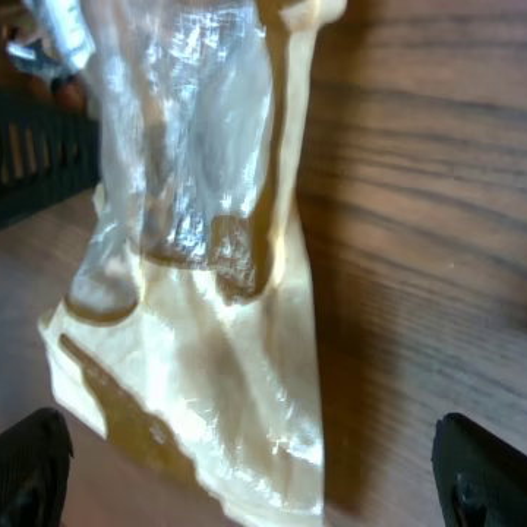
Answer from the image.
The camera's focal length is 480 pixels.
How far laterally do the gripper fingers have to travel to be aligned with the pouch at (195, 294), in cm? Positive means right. -1.9
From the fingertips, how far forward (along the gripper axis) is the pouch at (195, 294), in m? 0.044
